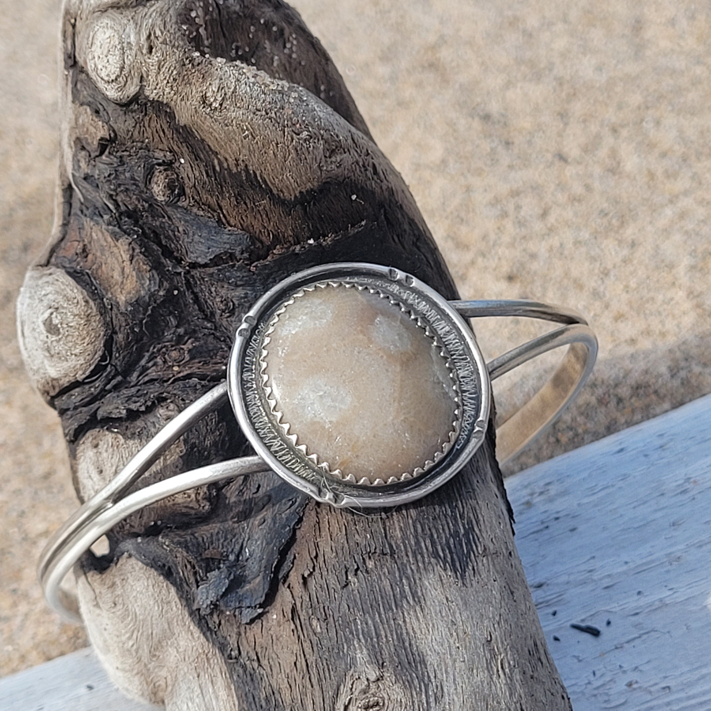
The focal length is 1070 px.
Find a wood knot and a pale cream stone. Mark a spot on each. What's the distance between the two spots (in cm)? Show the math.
Wood knot: pixel (111, 56), depth ≈ 10.8 cm
Pale cream stone: pixel (360, 384), depth ≈ 10.6 cm
Offset in the image plane ≈ 4.2 cm
Depth offset = 10.8 - 10.6 = 0.2 cm
Total distance = √(offset in the image plane² + depth offset²) = √(4.2² + 0.2²) = 4.2 cm
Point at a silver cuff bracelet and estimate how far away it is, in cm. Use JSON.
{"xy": [349, 399], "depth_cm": 10.6}
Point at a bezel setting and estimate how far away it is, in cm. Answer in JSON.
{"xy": [287, 441], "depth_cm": 10.8}
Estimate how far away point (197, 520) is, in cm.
11.5
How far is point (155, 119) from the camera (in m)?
0.110
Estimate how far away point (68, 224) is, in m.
0.124
